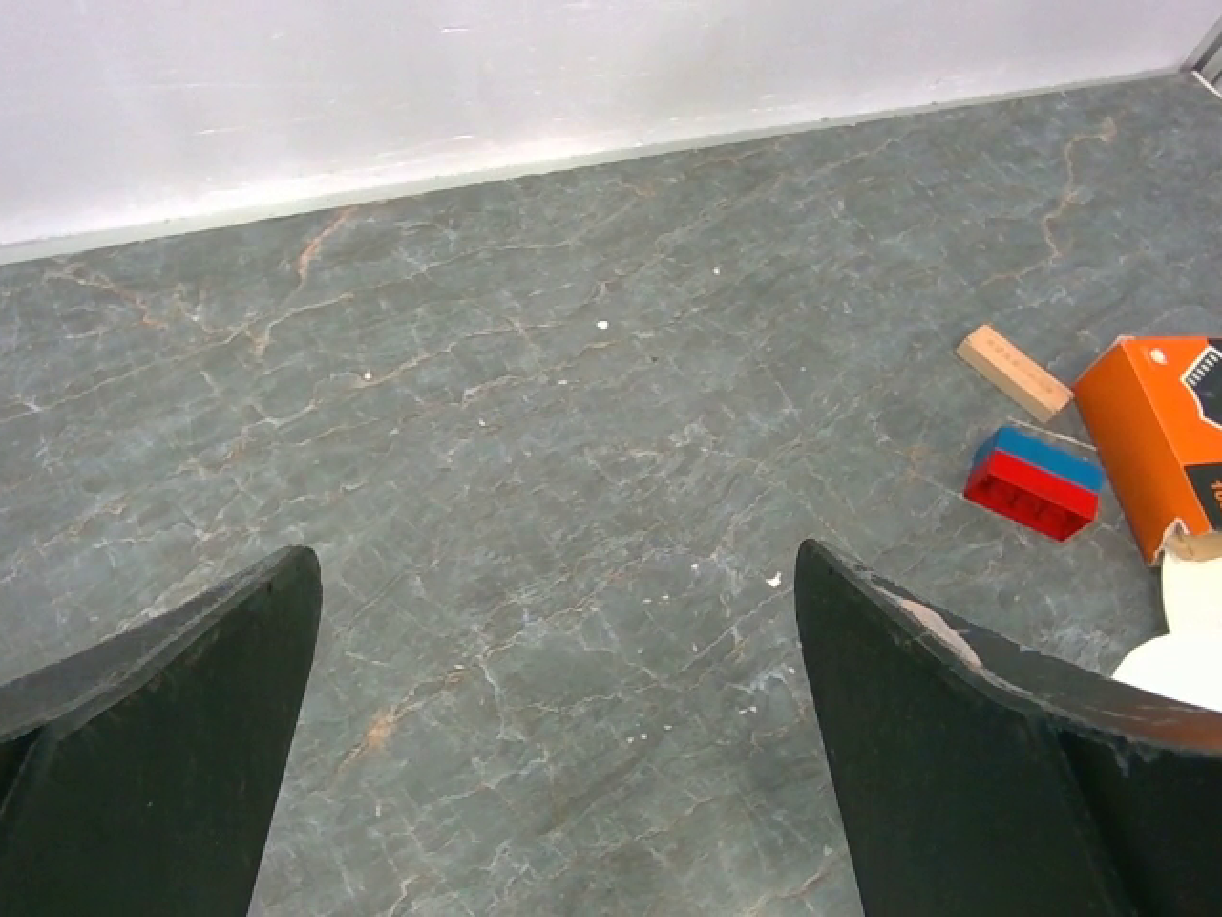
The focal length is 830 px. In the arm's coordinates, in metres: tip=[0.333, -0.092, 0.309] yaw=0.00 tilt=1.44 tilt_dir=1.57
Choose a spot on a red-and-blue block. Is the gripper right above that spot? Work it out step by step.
Red-and-blue block: at (1037, 486)
Where the gripper would land: (526, 824)
Gap right in the image ≈ 0.294 m
Gap up in the image ≈ 0.179 m
Image right, in the arm's axes = (cos(yaw), sin(yaw)) = (cos(0.00), sin(0.00)) = (1.000, 0.000)
Image up, in the arm's axes = (-sin(yaw), cos(yaw)) = (0.000, 1.000)
Move = gap right · image right + gap up · image up = 0.294 · (1.000, 0.000) + 0.179 · (0.000, 1.000) = (0.294, 0.179) m
Target = tip + move = (0.333, -0.092) + (0.294, 0.179) = (0.627, 0.087) m
Distance to move = √(0.294² + 0.179²) = 0.344 m
Lined up (within 0.02 m)? 0.344 ≥ 0.02, so no
